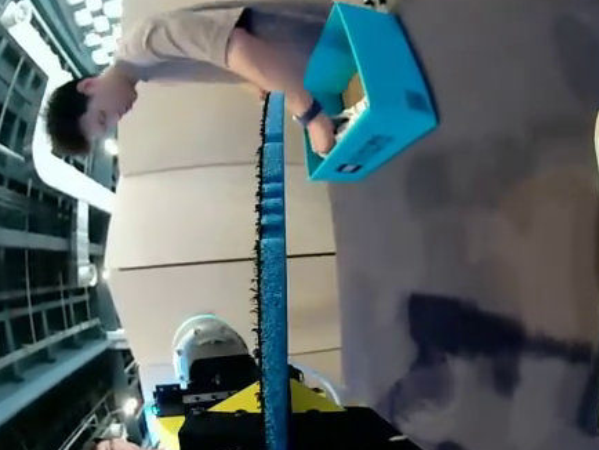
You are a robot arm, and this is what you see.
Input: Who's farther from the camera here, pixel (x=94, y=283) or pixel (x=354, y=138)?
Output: pixel (x=94, y=283)
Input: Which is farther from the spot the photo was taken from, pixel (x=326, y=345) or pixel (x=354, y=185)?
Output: pixel (x=326, y=345)
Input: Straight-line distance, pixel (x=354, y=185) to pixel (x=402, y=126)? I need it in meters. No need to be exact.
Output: about 0.4 metres
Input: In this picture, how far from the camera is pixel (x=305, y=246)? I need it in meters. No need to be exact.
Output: about 1.8 metres
